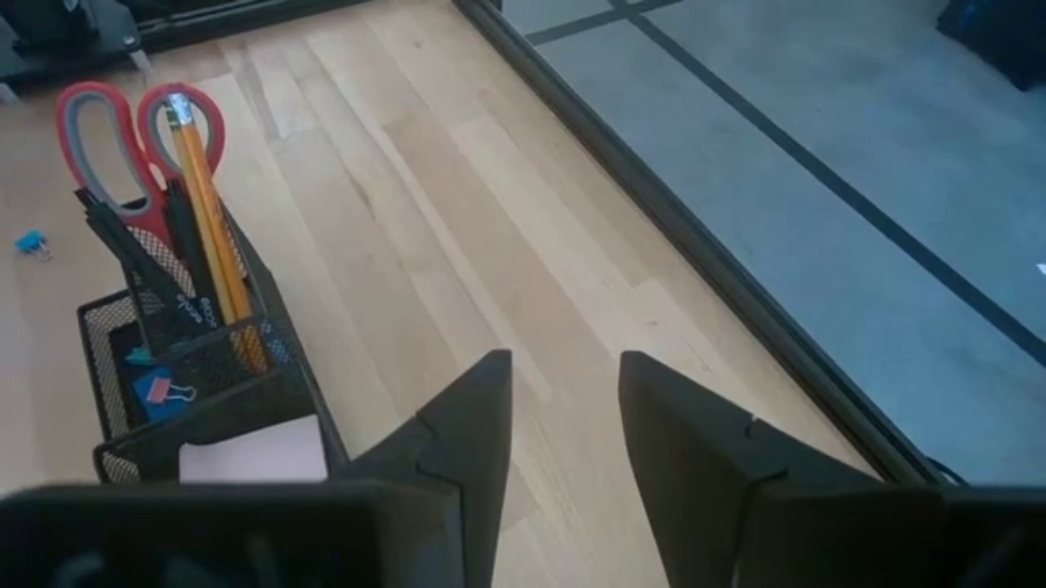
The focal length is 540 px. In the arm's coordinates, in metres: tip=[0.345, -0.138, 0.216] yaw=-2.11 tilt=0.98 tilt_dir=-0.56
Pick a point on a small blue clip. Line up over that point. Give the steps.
Small blue clip: pixel (30, 245)
Spot straight below the gripper: (527, 562)
Gap right in the image ≈ -0.349 m
Gap up in the image ≈ 0.191 m
Image right, in the arm's axes = (cos(yaw), sin(yaw)) = (cos(-2.11), sin(-2.11)) = (-0.513, -0.858)
Image up, in the arm's axes = (-sin(yaw), cos(yaw)) = (0.858, -0.513)
Move = gap right × image right + gap up × image up = -0.349 × (-0.513, -0.858) + 0.191 × (0.858, -0.513) = (0.343, 0.201) m
Goal = tip + move = (0.345, -0.138) + (0.343, 0.201) = (0.688, 0.063) m
Distance to move = √(0.343² + 0.201²) = 0.398 m
Lined up before the move (within 0.02 m)? 0.398 ≥ 0.02, so no
